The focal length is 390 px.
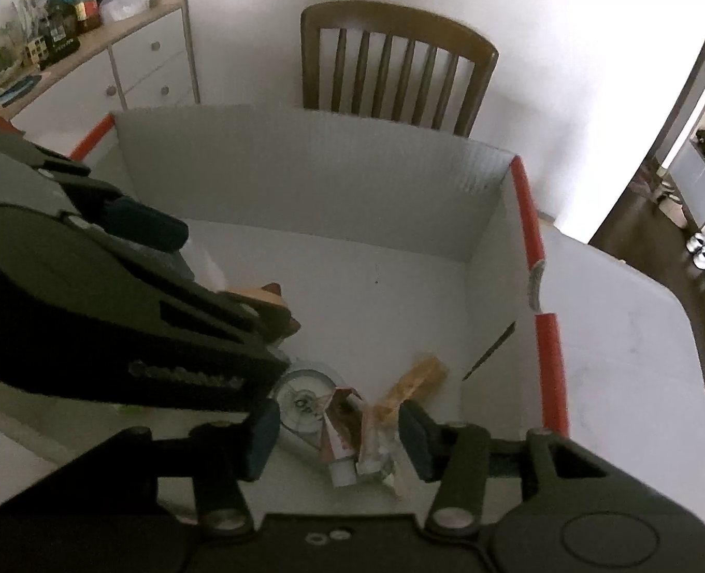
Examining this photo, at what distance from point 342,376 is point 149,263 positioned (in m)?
0.169

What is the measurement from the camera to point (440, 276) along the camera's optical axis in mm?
291

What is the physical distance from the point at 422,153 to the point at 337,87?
809mm

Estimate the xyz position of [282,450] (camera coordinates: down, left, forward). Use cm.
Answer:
(9.4, 4.0, 20.5)

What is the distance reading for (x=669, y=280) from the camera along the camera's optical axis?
4.792ft

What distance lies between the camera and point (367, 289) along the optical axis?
27.8 centimetres

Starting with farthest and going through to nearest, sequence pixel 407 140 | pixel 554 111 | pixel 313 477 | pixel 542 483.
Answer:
pixel 554 111
pixel 407 140
pixel 313 477
pixel 542 483

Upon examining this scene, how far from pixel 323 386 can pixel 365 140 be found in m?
0.150

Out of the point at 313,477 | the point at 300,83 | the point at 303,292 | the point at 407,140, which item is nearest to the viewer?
the point at 313,477

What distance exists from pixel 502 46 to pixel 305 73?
48.7cm

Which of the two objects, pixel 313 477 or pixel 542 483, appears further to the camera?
pixel 313 477

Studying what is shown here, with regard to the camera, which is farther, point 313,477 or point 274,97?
point 274,97

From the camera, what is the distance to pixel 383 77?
0.866 m

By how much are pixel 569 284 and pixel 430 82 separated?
72.7cm

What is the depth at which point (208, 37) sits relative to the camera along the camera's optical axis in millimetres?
852

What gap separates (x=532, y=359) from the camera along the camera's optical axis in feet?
0.489

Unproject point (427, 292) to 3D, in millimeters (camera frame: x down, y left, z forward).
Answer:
(4, -55, 281)

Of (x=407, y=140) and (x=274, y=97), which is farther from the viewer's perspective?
(x=274, y=97)

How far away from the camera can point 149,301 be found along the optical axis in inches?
2.84

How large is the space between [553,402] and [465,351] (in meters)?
0.128

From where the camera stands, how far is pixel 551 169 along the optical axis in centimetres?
96.5

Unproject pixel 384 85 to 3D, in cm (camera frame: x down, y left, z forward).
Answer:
(-51.1, -8.3, 88.1)

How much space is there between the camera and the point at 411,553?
0.152ft
